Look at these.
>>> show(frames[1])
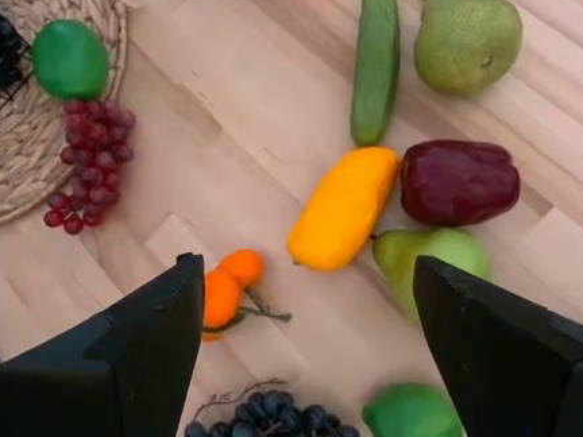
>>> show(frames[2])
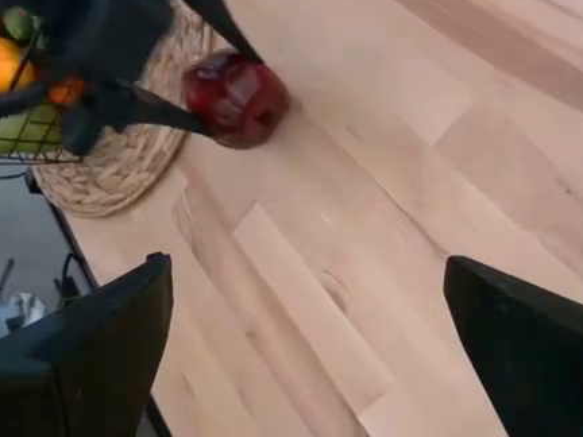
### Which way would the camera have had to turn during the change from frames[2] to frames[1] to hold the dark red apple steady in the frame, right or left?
right

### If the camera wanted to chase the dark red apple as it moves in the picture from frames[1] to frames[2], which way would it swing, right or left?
left

